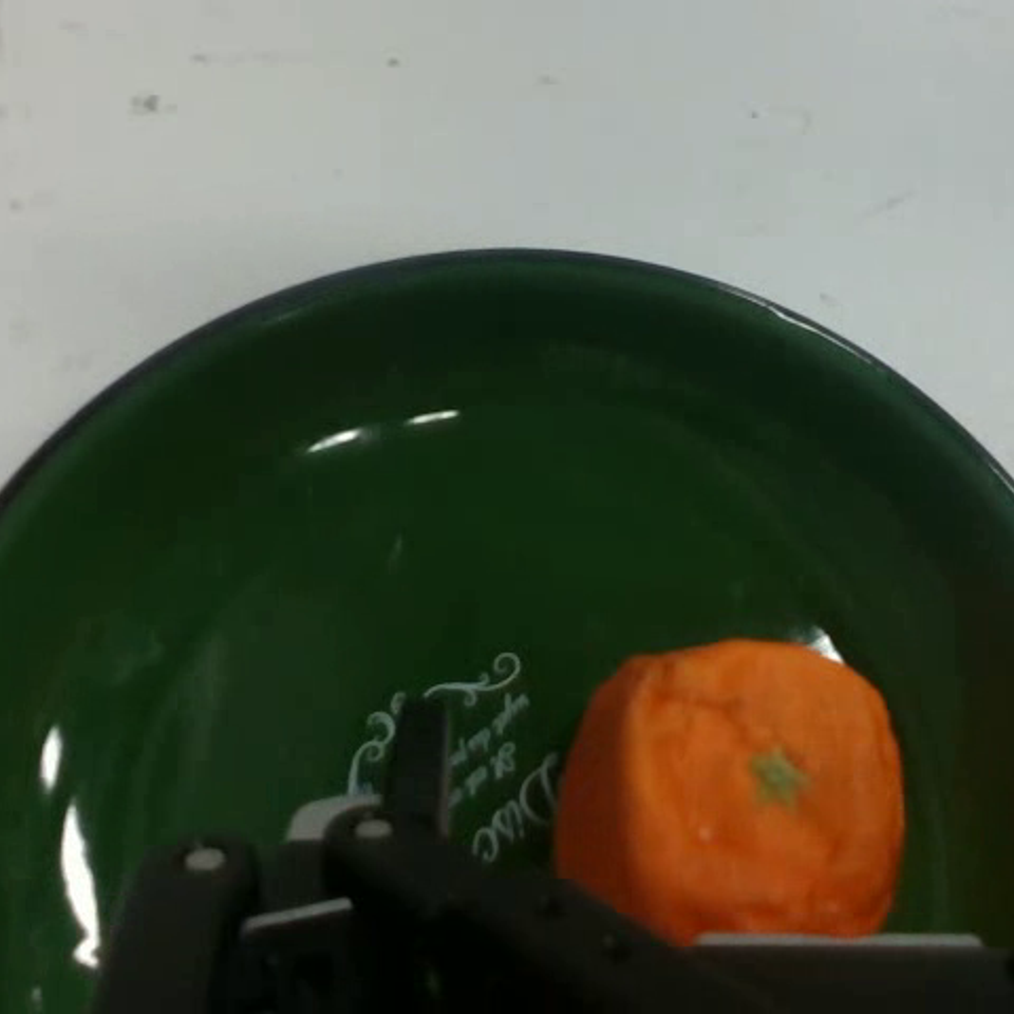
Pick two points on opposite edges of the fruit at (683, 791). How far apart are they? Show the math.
Real size ≈ 5.8 cm
Edges: (558, 791), (903, 791)
Apparent size = 903 - 558 = 345 px
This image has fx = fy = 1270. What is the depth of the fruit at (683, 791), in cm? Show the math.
Depth = focal length · real size / apparent size = 1270 · 5.8 / 345 = 21.4 cm
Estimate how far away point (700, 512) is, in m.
0.266
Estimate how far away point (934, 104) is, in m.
0.319
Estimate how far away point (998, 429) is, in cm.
28.3
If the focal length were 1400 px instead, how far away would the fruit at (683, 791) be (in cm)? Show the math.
Depth = focal length · real size / apparent size = 1400 · 5.8 / 345 = 23.5 cm
